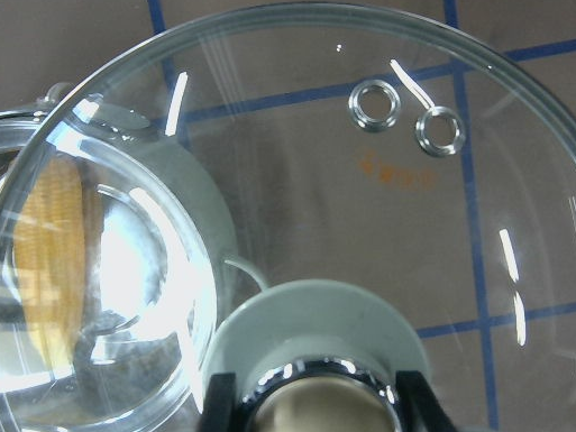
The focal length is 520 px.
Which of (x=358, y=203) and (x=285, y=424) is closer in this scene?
(x=285, y=424)

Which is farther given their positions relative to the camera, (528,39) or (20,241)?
(528,39)

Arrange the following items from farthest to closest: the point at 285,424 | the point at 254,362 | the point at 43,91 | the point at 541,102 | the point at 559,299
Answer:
the point at 43,91 → the point at 559,299 → the point at 541,102 → the point at 254,362 → the point at 285,424

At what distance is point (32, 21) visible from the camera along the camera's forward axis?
1.411 feet

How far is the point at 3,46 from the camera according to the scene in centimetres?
43.4

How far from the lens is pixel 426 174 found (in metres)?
0.410

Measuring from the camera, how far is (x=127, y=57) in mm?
178

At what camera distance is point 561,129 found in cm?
17.7

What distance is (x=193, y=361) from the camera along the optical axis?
291mm

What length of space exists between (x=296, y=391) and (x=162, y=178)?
156mm

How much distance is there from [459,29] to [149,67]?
0.333 m

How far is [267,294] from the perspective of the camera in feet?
0.510

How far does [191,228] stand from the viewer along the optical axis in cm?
27.9

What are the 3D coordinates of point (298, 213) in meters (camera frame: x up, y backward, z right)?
(0.002, -0.452, 0.009)

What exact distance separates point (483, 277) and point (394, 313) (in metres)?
0.323

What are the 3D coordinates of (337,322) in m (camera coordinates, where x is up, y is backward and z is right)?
(-0.031, -0.153, 0.014)

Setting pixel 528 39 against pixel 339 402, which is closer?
pixel 339 402

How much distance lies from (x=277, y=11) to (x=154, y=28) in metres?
0.292

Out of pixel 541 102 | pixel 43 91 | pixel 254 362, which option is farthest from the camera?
pixel 43 91

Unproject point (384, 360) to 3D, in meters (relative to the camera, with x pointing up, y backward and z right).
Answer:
(-0.041, -0.149, 0.027)

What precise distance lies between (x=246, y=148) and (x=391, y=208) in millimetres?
140

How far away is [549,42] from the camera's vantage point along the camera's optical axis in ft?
1.441

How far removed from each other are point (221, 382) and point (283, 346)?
0.068 ft
